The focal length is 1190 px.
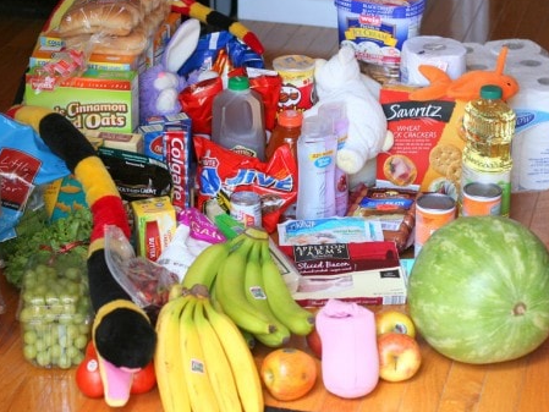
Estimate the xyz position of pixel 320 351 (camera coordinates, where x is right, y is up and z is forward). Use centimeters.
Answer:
(9, -28, 230)

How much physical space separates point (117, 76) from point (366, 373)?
1.12 meters

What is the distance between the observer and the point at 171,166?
2882 mm

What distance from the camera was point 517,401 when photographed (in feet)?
7.24

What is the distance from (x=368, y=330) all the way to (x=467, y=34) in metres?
2.22

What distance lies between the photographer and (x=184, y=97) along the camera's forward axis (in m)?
3.04

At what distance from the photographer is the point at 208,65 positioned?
10.7ft

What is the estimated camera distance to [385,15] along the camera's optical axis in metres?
3.13

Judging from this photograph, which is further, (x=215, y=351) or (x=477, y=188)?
(x=477, y=188)

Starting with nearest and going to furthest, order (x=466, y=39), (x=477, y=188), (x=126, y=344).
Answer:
(x=126, y=344) < (x=477, y=188) < (x=466, y=39)

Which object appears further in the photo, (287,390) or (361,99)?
(361,99)

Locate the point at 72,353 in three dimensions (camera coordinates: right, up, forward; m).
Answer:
(-0.39, -0.28, 2.29)

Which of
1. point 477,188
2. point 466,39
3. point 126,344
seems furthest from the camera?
point 466,39

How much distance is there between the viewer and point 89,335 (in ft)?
7.56

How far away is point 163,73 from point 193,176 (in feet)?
0.99

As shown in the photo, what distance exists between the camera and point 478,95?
9.39ft

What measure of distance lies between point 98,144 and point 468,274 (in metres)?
1.05

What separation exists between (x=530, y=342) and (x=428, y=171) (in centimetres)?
78

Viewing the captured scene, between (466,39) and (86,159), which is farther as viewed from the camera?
(466,39)

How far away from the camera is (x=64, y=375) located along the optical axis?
89.9 inches

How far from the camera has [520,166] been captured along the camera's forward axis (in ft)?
9.85

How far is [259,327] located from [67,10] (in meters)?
1.26

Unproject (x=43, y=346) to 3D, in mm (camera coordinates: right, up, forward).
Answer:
(-442, -269, 2278)
